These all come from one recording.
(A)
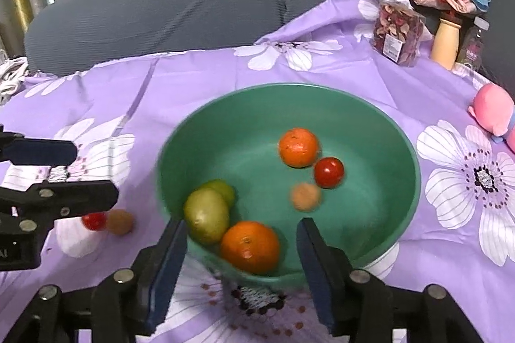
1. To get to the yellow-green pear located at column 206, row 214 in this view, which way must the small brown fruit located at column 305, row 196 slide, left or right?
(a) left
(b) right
(a) left
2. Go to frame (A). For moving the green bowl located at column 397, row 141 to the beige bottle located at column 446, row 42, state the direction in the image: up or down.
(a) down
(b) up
(b) up
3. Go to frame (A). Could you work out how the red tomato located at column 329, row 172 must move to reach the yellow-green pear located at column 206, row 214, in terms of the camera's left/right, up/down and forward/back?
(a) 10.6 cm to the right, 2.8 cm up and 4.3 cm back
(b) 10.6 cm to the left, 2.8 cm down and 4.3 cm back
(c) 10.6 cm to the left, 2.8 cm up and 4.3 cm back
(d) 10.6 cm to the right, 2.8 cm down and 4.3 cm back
(b) 10.6 cm to the left, 2.8 cm down and 4.3 cm back
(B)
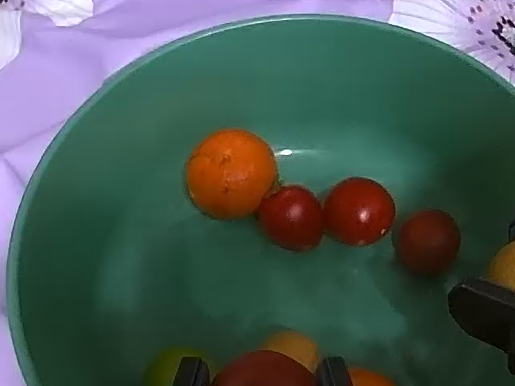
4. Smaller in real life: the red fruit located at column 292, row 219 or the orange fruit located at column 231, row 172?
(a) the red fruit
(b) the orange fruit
(a) the red fruit
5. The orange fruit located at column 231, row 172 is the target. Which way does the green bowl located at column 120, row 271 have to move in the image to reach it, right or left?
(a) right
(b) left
(a) right
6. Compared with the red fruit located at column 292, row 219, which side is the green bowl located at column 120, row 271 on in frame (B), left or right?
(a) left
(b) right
(a) left
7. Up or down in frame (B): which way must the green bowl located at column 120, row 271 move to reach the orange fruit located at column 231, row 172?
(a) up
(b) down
(a) up
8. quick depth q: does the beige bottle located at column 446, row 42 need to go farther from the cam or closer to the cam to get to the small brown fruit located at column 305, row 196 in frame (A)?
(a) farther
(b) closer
(b) closer
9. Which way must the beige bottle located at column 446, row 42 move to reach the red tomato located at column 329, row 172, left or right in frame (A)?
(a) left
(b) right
(a) left
